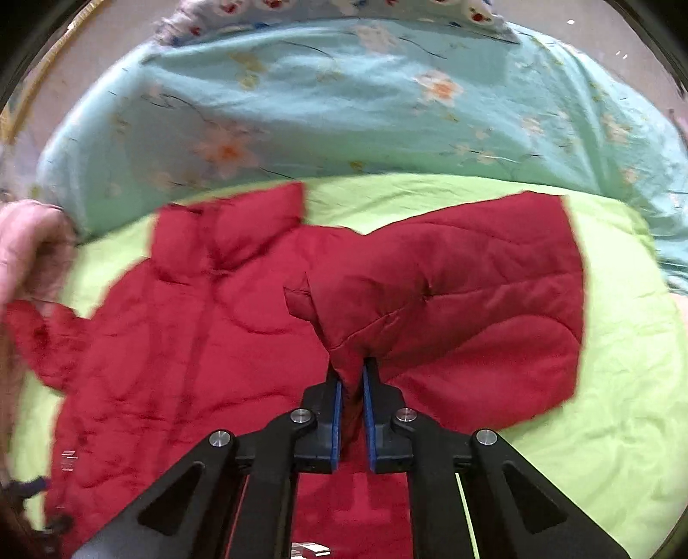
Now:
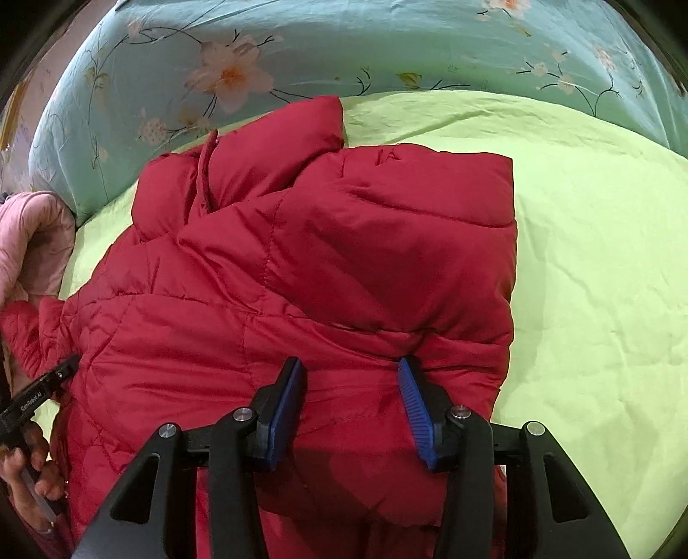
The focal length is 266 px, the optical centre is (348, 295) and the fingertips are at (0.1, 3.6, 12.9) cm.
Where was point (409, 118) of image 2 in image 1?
[352, 199]
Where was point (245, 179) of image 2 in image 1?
[237, 242]
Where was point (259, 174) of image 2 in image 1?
[244, 239]
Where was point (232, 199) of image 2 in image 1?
[226, 255]
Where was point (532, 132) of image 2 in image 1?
[443, 204]
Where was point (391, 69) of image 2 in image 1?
[342, 158]
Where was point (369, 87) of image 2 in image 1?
[326, 172]
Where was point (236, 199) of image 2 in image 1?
[229, 256]
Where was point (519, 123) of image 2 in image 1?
[435, 199]
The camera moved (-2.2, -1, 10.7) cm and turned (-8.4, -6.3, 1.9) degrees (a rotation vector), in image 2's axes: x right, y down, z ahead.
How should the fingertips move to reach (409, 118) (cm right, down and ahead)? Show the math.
Same point in image 1: (352, 199)
Lens distortion: too large to triangulate
Estimated depth ≈ 20.1 cm
Right of the camera ≈ 5.6 cm
Down from the camera ≈ -16.3 cm
From the fingertips = (right, down, depth) - fingertips = (5.6, -16.3, 20.1) - (0.1, 3.6, 12.9) = (5.5, -19.9, 7.2) cm
Between the fingers? no
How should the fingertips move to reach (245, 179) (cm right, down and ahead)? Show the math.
Same point in image 1: (237, 242)
Lens distortion: too large to triangulate
Estimated depth ≈ 18.0 cm
Right of the camera ≈ -8.0 cm
Down from the camera ≈ -8.9 cm
From the fingertips = (right, down, depth) - fingertips = (-8.0, -8.9, 18.0) - (0.1, 3.6, 12.9) = (-8.1, -12.5, 5.1) cm
Between the fingers? no
